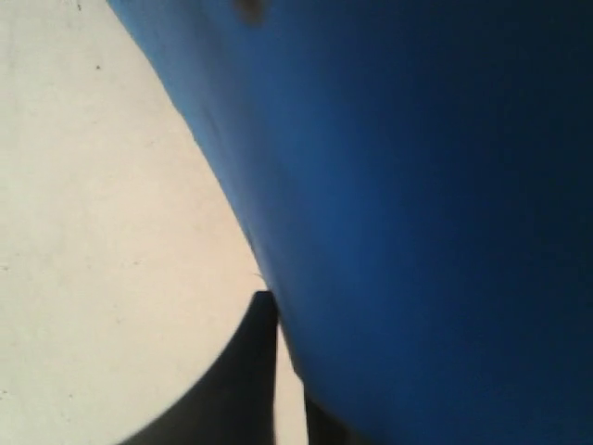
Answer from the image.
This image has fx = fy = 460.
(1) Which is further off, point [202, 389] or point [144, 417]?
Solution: point [144, 417]
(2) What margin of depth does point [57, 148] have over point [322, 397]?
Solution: 15.0 centimetres
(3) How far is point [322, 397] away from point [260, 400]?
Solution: 1.0 centimetres
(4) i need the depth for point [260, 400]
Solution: 7.1 centimetres
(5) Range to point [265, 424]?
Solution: 6.5 centimetres
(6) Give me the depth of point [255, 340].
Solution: 9.0 centimetres
